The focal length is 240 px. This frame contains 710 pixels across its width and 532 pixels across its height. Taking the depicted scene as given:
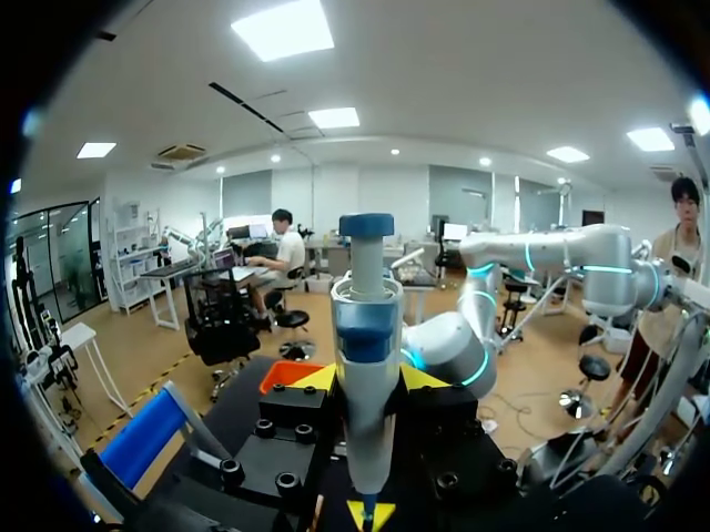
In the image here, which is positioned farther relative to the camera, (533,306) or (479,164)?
(479,164)

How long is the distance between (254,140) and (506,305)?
173.18 inches

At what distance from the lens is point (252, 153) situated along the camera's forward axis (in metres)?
3.438

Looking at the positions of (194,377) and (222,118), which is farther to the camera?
(222,118)

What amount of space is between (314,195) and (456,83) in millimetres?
4106

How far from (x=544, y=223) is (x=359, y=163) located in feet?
16.338

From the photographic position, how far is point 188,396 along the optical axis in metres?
1.315

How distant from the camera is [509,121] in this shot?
81.93 inches

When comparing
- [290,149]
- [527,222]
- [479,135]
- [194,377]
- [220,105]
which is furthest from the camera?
[527,222]

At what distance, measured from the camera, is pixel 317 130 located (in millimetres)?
3085

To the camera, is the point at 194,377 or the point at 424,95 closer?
the point at 194,377

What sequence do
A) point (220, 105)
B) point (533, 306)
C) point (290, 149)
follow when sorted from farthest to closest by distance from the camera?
1. point (290, 149)
2. point (533, 306)
3. point (220, 105)

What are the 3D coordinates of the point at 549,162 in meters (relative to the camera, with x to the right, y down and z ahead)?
(3.564, -2.180, 3.085)

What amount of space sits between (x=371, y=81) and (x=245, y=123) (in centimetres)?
181.1

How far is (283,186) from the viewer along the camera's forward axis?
5.178 m

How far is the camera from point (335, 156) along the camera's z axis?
4475mm

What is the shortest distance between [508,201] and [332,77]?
16.819 ft

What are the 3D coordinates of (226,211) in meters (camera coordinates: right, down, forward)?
(-3.682, -1.719, 5.363)

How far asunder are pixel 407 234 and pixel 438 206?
3.257ft

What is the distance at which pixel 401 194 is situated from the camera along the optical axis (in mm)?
5078

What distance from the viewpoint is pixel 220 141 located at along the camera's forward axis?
2805 mm

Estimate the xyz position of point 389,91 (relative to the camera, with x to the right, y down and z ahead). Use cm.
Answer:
(26.5, -193.0, 190.3)

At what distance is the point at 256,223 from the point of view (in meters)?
5.414
